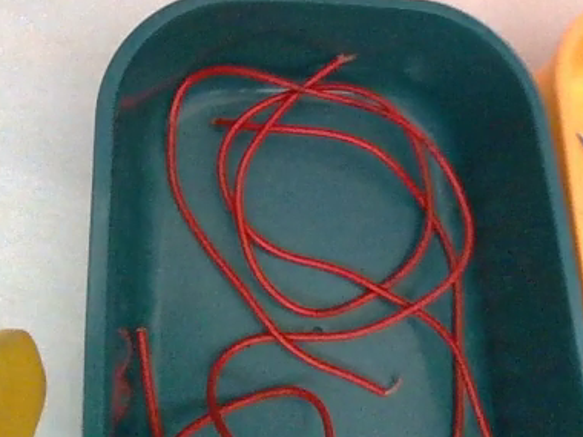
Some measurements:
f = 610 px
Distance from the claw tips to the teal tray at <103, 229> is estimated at 4.4 inches.
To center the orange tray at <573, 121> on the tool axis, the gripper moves 3.6 inches right and 1.0 inches down.
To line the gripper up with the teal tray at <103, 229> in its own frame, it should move 2.8 inches left and 1.2 inches down.
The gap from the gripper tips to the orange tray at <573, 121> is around 6.9 inches.
